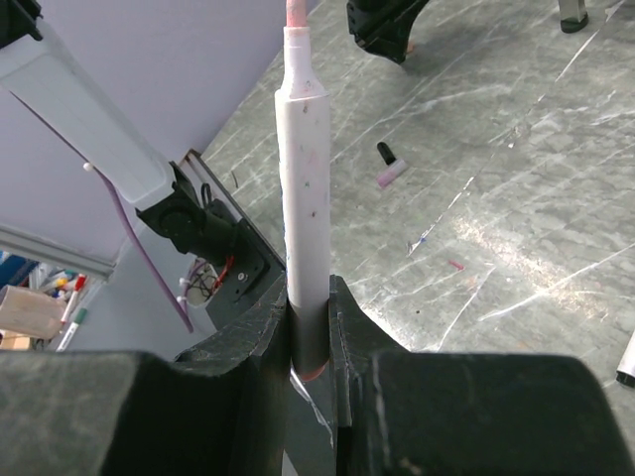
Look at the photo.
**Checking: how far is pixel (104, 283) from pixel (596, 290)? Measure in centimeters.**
approx 81.7 centimeters

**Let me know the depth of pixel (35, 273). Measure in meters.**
Depth: 0.980 meters.

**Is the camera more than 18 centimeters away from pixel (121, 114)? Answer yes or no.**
Yes.

